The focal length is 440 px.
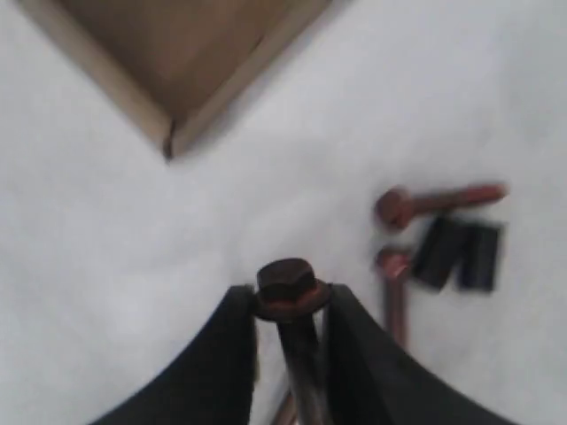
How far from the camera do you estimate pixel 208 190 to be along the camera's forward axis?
0.196 metres

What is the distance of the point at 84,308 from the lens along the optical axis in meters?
0.188

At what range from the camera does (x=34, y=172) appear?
186mm

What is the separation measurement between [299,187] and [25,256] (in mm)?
120

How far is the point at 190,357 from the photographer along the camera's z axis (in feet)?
0.264

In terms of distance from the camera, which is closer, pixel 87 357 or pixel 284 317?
pixel 284 317

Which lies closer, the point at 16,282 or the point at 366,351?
the point at 366,351

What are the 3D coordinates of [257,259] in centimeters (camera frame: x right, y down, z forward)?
(-1.2, 3.0, 19.8)

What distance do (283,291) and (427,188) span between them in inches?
5.03

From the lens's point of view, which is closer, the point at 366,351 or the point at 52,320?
the point at 366,351

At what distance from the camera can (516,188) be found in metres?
0.215

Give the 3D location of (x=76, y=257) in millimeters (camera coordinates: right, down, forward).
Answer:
(-89, 27, 189)

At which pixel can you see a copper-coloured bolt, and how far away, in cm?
(285, 287), 10.3 cm

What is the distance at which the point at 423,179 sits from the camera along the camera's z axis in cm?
20.8

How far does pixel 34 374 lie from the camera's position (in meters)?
0.183

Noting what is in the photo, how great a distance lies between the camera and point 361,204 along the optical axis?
205 millimetres

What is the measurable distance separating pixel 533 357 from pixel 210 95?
0.202 metres

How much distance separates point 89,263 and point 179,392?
13.8cm
